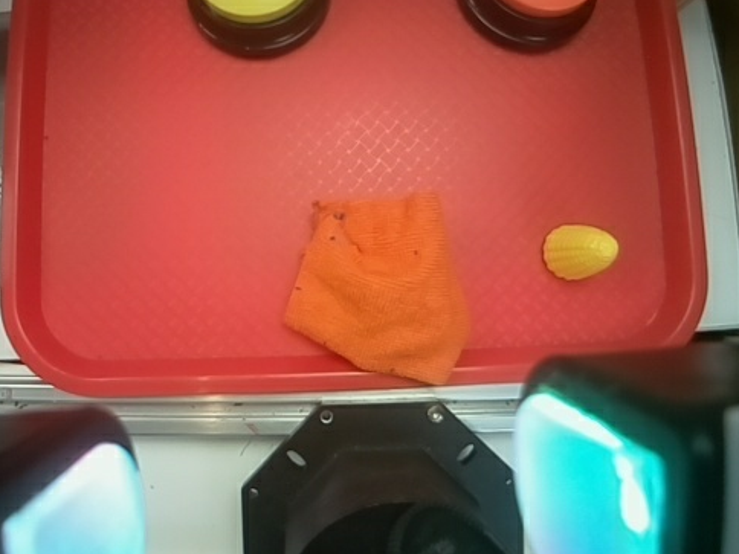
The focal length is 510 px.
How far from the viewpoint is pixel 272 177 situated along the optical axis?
295 millimetres

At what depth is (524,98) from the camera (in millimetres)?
311

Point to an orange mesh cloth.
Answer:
(384, 287)

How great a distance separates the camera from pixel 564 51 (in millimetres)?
314

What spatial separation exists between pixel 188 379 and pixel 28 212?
13.8 cm

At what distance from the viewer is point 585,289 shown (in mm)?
310

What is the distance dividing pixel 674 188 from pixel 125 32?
0.350m

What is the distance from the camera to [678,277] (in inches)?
12.10

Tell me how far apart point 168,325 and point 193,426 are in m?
0.061

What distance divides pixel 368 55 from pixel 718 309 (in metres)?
0.270

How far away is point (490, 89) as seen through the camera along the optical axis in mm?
310

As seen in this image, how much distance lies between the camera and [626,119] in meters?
0.315

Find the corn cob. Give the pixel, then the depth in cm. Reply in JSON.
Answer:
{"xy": [580, 249], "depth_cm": 29.0}

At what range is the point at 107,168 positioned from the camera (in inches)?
11.29

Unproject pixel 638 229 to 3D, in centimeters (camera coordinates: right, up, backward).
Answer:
(16.6, 2.9, -31.4)

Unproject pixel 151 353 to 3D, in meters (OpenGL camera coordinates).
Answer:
(-0.126, -0.045, -0.286)
